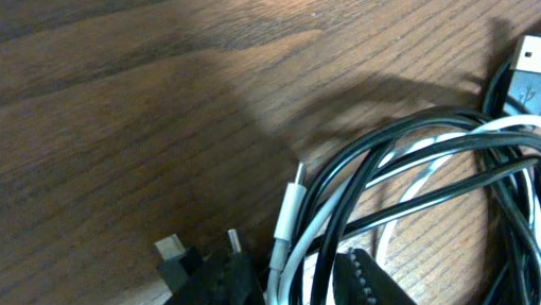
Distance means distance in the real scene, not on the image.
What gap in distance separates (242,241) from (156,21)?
0.222ft

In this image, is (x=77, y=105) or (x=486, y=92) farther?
(x=486, y=92)

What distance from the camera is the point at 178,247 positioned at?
3.97 inches

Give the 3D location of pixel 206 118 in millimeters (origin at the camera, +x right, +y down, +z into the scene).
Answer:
(-18, -10, 101)

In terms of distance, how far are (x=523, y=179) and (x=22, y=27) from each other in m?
0.164

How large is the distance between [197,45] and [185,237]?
0.056 metres

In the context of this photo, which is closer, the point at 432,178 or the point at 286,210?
the point at 286,210

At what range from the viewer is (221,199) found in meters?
0.105

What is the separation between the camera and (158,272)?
0.101 m

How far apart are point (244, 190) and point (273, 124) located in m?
0.022

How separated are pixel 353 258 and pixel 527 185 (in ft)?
0.278

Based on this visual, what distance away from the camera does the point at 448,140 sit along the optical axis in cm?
10.3

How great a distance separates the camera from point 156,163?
99 millimetres

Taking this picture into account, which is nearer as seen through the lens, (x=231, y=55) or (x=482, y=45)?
(x=231, y=55)

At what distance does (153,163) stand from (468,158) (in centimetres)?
11.5

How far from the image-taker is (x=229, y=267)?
8.6cm

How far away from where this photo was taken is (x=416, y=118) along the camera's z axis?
105 millimetres

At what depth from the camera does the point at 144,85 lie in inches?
3.77

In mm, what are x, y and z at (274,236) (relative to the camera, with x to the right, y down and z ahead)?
(1, 26, 108)

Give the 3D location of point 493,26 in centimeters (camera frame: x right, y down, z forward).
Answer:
(8.7, -4.9, 12.8)

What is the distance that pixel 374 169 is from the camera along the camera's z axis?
10.0cm
